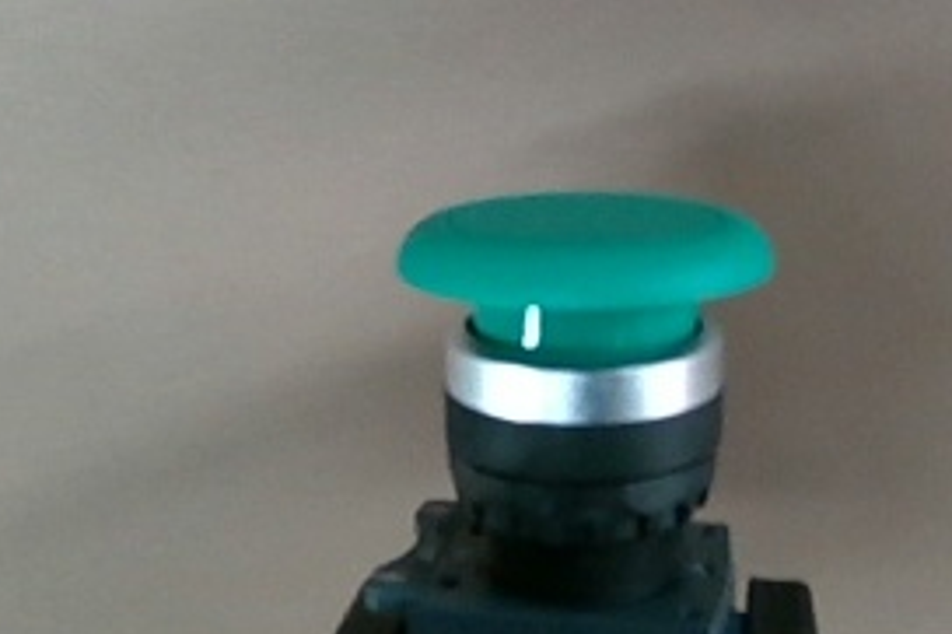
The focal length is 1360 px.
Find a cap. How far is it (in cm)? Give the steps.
Position in the image: (582, 250)
Endpoints: (404, 280), (768, 280)
Size in pixels = 768 - 404 = 364 px
Real size ≈ 3.7 cm
Distance = focal length · real size / size in pixels = 1360 · 3.7 / 364 = 13.8 cm
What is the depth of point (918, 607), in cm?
25.9
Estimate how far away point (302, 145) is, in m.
0.242
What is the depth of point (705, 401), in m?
0.137
